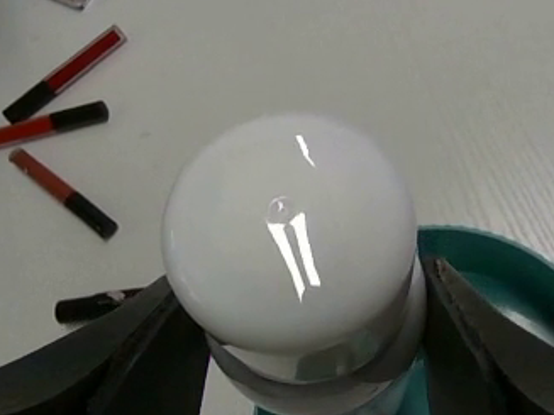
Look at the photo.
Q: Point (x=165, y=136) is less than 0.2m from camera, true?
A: No
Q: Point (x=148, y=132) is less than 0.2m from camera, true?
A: No
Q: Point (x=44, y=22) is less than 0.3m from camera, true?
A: No
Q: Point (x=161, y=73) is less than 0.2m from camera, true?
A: No
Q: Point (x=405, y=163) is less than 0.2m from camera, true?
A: No
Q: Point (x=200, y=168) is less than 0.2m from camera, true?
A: Yes
